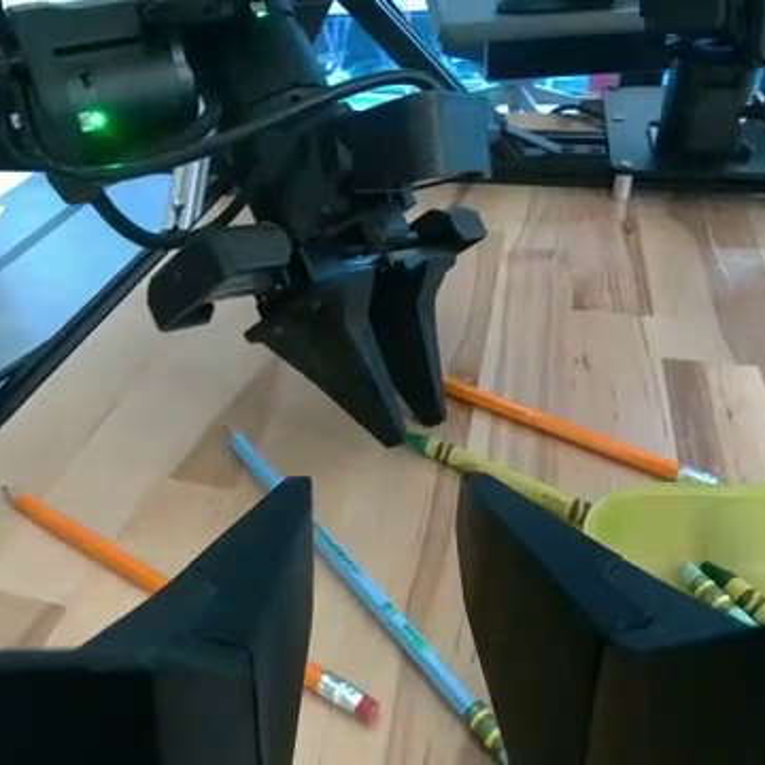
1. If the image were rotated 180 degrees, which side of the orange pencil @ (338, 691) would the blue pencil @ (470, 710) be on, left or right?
left
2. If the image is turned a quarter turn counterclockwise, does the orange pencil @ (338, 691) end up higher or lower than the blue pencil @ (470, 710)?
lower
